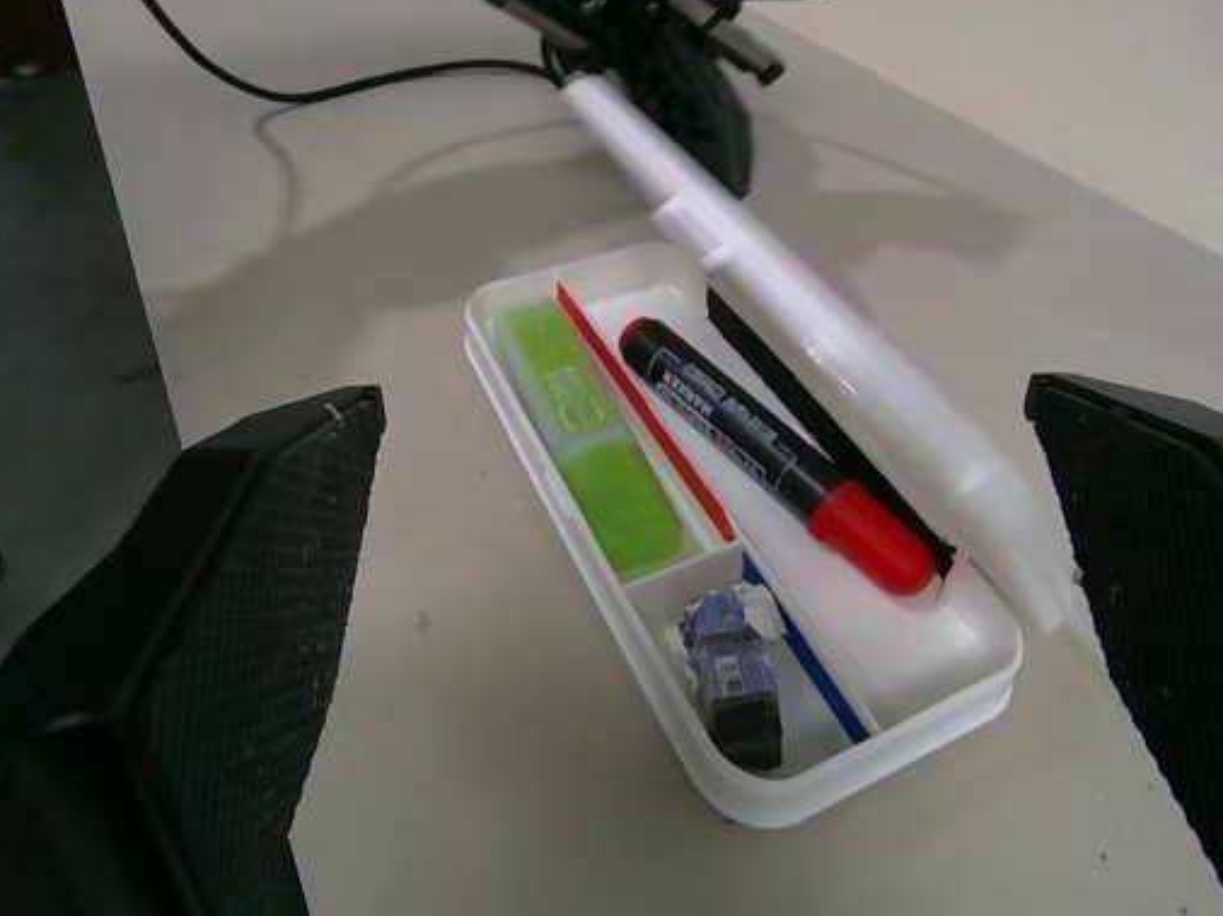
Quick check: is the green marker located at x=545, y=361 less than 4 cm wide?

yes

Toward the green marker located at x=545, y=361: must the red marker located at x=830, y=503 shift left or right in the frame?

left

vertically in the picture, does the green marker located at x=545, y=361 go down or up to reach the red marker located at x=830, y=503?

down

